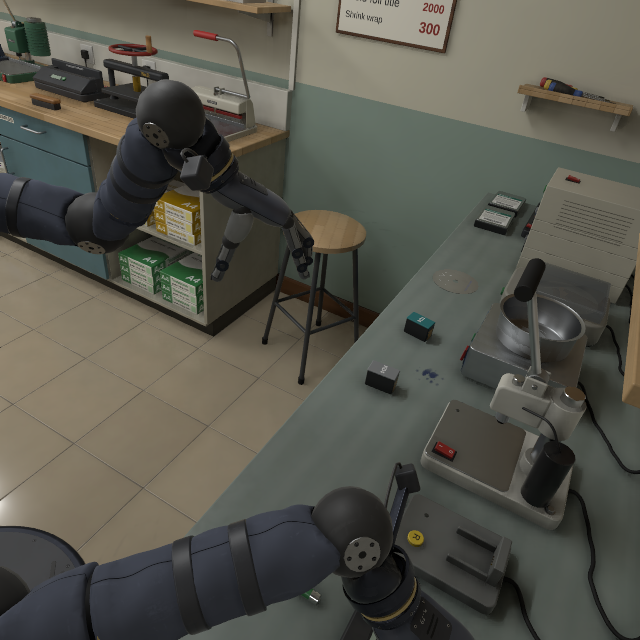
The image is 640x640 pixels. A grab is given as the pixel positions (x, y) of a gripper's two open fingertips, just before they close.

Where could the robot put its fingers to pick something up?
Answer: [[363, 374], [399, 387]]

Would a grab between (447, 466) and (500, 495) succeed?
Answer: No

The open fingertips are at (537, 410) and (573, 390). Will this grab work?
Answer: Yes

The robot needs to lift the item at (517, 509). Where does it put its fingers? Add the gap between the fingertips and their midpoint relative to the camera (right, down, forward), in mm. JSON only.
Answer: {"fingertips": [[513, 307], [579, 332]], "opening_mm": 89, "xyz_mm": [305, 0, 690]}

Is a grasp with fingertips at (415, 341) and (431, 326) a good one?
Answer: Yes

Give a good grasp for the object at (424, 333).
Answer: [[401, 324], [435, 338]]

